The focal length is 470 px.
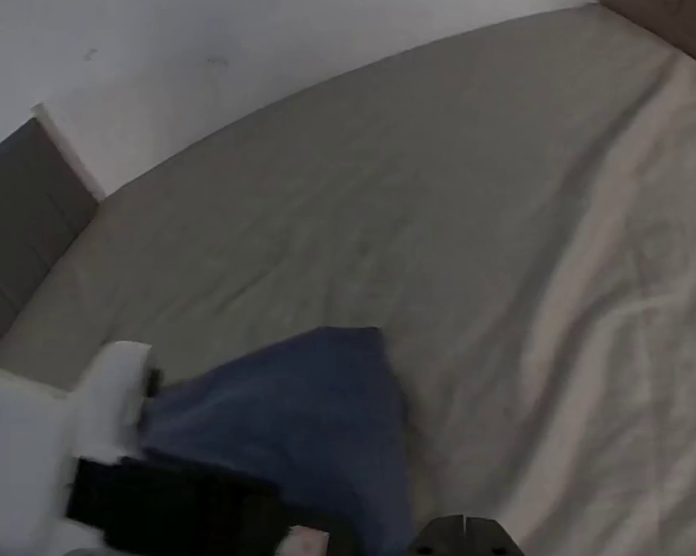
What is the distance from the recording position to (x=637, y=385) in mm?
217

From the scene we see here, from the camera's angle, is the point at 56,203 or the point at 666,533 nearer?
the point at 666,533

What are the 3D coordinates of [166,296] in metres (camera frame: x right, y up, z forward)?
(-0.226, -0.019, 0.560)

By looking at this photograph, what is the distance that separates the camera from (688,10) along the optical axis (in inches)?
18.23

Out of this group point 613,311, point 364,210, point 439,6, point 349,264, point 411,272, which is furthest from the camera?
point 439,6

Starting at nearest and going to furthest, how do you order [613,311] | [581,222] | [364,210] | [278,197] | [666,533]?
[666,533]
[613,311]
[581,222]
[364,210]
[278,197]

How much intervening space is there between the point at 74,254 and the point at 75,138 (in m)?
0.492

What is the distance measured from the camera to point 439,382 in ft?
0.930

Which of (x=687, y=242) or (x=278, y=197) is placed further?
(x=278, y=197)

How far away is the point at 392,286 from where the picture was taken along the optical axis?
14.77 inches

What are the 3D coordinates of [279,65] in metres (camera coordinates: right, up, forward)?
(-0.191, 0.530, 1.115)

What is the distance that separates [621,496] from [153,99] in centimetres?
136.7

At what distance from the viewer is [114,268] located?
0.759 metres

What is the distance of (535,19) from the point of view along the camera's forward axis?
883 mm

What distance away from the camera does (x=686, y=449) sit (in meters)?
0.177

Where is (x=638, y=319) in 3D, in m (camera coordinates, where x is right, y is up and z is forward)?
(0.176, -0.023, 0.246)

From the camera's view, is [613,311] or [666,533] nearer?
[666,533]

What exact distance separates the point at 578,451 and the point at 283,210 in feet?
1.508

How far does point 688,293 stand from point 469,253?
0.561 ft

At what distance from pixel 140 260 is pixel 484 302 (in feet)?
1.917

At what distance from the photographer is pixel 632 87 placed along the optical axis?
1.541ft

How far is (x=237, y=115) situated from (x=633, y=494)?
4.079 ft

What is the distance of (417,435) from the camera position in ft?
0.862
